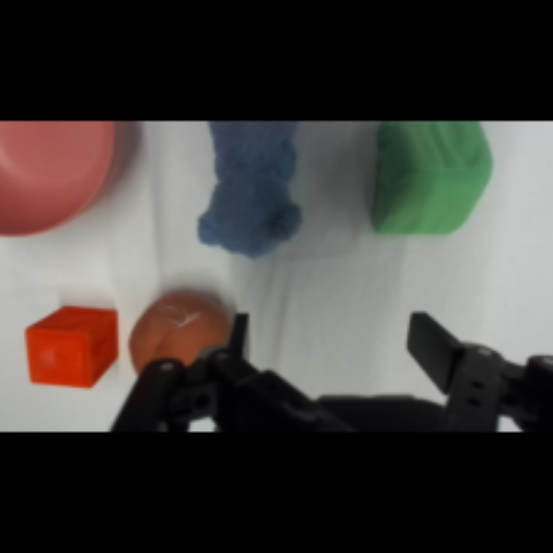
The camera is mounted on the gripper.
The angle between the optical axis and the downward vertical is 15°.
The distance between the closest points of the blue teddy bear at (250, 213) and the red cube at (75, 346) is 5.3 in.
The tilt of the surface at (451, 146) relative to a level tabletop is 34°.
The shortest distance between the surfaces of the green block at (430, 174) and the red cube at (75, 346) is 10.2 in.
